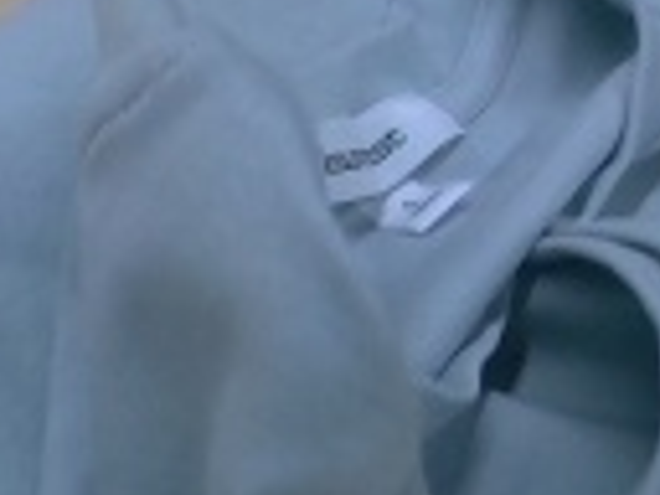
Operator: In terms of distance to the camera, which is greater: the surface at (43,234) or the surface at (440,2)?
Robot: the surface at (440,2)
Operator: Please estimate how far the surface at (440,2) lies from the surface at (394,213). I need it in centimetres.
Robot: approximately 5.4 centimetres
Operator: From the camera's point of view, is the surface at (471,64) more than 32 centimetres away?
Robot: no
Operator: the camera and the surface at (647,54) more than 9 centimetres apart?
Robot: yes
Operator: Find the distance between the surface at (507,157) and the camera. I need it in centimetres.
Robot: approximately 21.1 centimetres
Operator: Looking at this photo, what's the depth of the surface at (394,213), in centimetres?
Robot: approximately 20.3 centimetres
